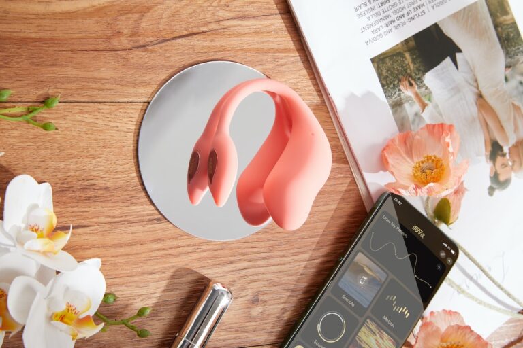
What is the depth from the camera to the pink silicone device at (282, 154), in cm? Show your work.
Opposite edges: (282, 82), (219, 207)
Physical span across the view ~ 10.6 cm
Apparent span = sqrt((282 - 219)**2 + (207 - 82)**2) = 140 px
Focal length ~ 510 px
Depth = focal length * physical span / apparent span = 510 * 10.6 / 140 = 38.6 cm
